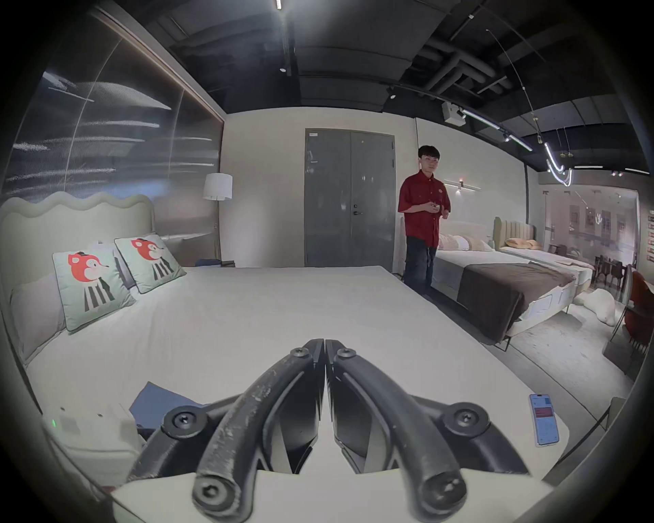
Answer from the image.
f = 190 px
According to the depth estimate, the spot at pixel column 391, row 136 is 2.63 m from the camera.
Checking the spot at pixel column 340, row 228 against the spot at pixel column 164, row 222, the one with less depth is the spot at pixel column 164, row 222.
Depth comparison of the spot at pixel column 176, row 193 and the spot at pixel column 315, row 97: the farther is the spot at pixel column 315, row 97.
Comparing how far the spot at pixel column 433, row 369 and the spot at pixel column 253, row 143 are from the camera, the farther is the spot at pixel column 253, row 143.
